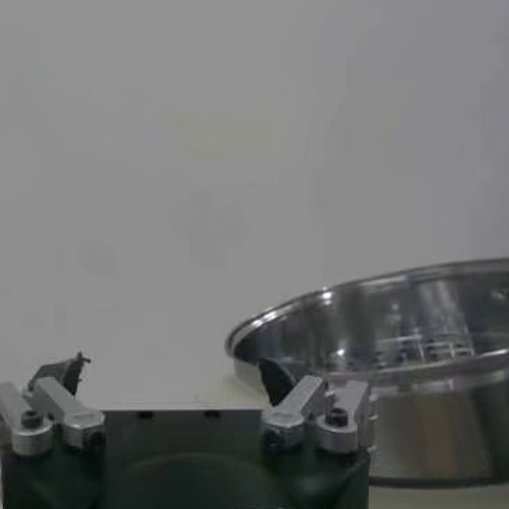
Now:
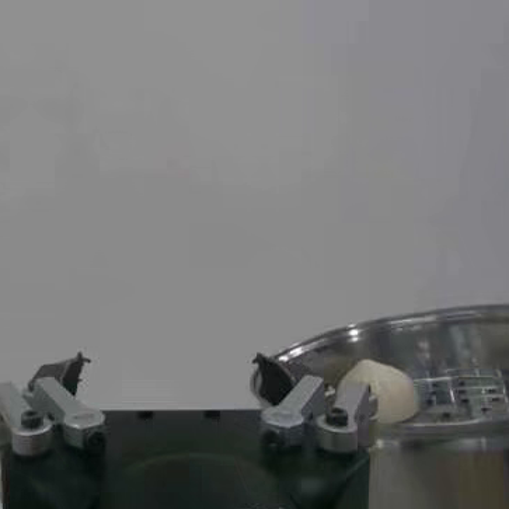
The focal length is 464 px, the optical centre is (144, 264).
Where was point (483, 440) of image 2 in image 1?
[450, 382]
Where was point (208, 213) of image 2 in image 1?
[179, 184]
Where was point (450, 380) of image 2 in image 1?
[420, 338]
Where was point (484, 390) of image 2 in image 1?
[451, 345]
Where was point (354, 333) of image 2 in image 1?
[327, 295]
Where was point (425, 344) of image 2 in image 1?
[396, 304]
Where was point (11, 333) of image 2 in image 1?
out of view
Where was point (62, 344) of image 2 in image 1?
[35, 321]
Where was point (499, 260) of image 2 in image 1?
[466, 224]
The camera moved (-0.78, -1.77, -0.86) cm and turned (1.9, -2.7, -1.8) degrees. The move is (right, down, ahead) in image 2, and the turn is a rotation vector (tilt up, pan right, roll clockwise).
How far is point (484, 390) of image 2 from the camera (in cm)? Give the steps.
Match in image 1: (451, 345)
Lens distortion: small
Without the rotation = (451, 345) rotated by (-1.9, 2.7, 1.8) degrees = (483, 374)
Parallax in y = 374 - 390 = -16 px
Pixels from centre = 374 - 264 = 110 px
Depth = (focal length · move down - pixels from centre · move ahead) / parallax = (464 · (-1.77) - 110 · (-0.86)) / (-16) = (-821.28 - (-94.6)) / (-16) = -726.68 / (-16) = 45.4 cm
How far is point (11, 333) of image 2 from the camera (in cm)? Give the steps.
Match in image 1: out of view, so can't triangulate
Depth ≈ 63.9 cm
